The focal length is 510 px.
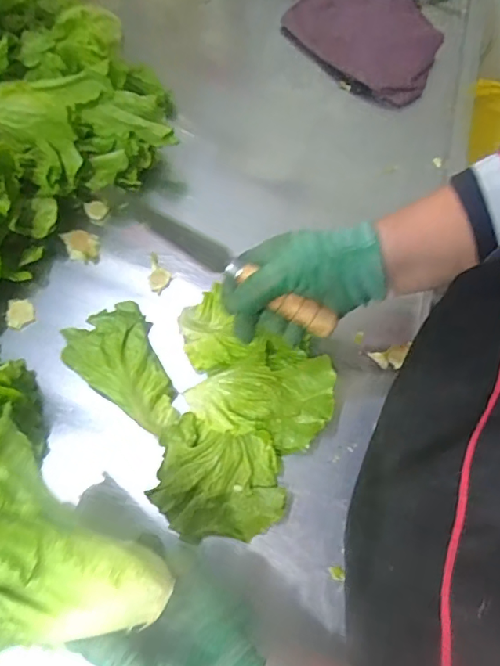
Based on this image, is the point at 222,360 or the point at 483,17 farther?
the point at 483,17

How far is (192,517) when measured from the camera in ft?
1.340

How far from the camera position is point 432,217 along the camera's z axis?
363mm

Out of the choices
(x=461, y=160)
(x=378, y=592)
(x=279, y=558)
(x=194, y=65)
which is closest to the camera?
(x=378, y=592)

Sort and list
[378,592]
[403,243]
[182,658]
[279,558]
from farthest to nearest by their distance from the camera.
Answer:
[279,558] → [403,243] → [182,658] → [378,592]

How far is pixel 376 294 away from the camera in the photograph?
0.397 metres

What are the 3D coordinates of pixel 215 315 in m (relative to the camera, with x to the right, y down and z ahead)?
(-0.033, -0.016, 0.492)

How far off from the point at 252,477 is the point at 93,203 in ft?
1.059

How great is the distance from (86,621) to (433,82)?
64.9 centimetres

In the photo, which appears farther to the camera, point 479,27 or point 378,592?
point 479,27

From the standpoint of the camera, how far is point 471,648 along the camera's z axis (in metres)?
0.188

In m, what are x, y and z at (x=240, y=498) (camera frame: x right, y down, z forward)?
(-0.007, 0.139, 0.416)

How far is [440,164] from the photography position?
57.6cm

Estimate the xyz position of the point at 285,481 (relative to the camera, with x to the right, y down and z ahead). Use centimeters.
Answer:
(3.1, 13.2, 43.8)

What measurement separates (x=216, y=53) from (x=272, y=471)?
1.965 ft

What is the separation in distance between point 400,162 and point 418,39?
134 mm

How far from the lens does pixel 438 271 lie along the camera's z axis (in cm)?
37.2

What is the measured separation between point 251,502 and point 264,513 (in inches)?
0.56

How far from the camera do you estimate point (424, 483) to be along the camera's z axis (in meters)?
0.242

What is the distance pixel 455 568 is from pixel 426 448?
6.1 centimetres

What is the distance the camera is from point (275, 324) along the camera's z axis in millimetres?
404

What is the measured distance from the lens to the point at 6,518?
288 mm
